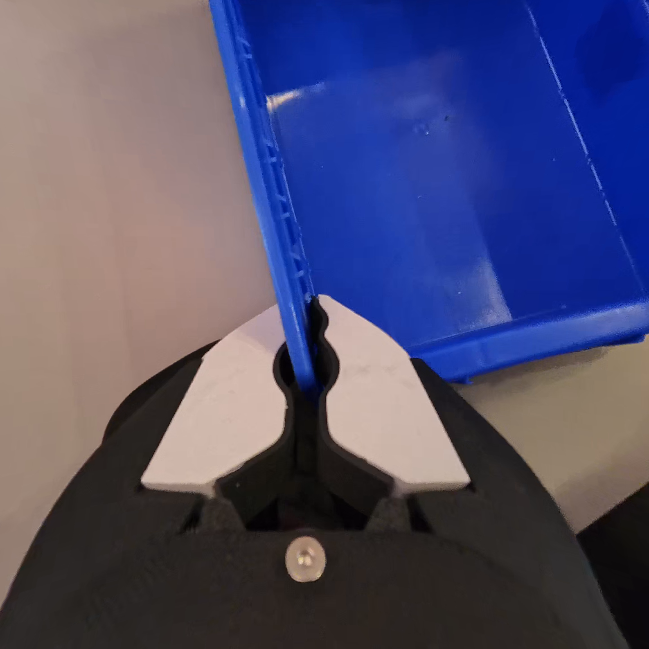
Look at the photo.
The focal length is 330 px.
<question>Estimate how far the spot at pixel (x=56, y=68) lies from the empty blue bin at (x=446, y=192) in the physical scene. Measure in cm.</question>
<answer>Roughly 26.9 cm in a straight line.</answer>
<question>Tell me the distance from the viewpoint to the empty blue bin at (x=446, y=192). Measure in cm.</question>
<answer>About 20.2 cm.</answer>
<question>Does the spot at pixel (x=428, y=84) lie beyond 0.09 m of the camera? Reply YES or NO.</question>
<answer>YES</answer>
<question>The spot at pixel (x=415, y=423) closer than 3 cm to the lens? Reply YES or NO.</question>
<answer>NO</answer>
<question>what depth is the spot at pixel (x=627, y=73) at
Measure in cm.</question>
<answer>The spot at pixel (x=627, y=73) sits about 18.2 cm away.</answer>
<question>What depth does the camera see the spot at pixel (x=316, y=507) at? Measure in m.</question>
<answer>0.162 m.</answer>
